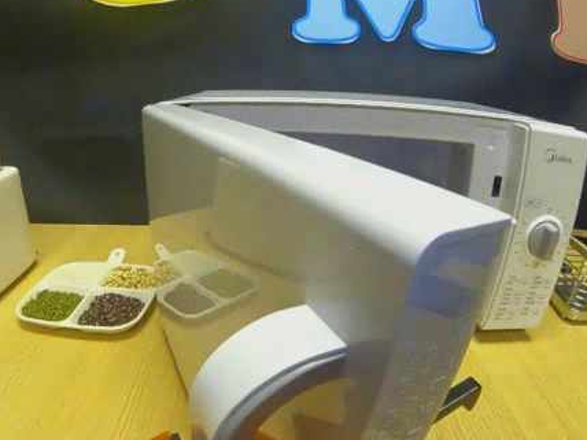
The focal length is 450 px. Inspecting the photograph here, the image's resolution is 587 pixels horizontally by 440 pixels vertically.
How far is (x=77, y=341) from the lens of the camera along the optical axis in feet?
1.275

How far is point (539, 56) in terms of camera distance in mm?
685

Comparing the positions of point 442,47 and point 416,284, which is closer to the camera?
point 416,284

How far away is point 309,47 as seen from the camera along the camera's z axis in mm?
715

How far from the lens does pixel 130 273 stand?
534mm

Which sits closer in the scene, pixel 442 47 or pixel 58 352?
pixel 58 352

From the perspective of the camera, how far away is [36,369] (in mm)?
337

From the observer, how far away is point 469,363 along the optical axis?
0.397m

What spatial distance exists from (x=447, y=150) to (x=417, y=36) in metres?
0.385

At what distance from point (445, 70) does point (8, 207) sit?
724 mm

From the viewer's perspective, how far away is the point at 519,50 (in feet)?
2.254

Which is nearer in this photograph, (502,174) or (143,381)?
(143,381)

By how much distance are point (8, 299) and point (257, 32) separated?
1.995 ft

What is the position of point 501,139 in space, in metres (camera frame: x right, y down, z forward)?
(0.194, -0.088, 0.379)

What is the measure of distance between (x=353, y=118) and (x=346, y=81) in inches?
16.36

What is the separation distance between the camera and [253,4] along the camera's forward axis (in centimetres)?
68.4

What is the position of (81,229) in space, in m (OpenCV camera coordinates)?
(-0.363, 0.014, 0.714)
